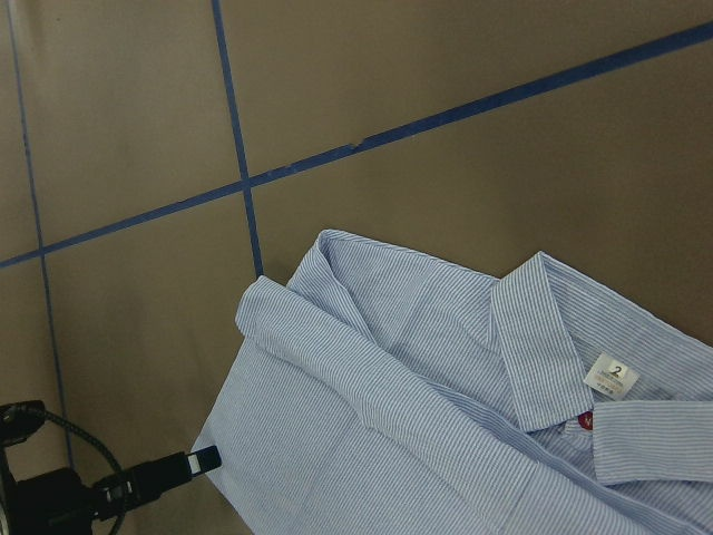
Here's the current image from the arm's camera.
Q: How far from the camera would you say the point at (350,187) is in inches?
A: 17.3 in
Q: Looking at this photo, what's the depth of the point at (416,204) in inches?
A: 16.0 in
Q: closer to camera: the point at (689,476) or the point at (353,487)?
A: the point at (689,476)
